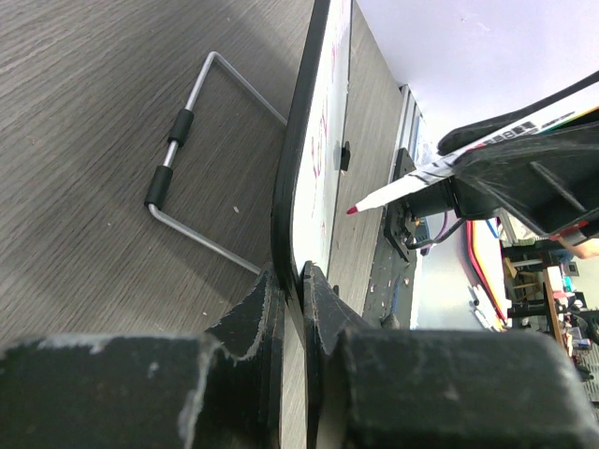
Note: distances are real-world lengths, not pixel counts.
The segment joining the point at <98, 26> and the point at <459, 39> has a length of 61.1 centimetres.
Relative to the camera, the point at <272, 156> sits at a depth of 32.1 centimetres.
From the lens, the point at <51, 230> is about 17.1 centimetres away.
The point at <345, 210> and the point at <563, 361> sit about 37.6 centimetres from each other.
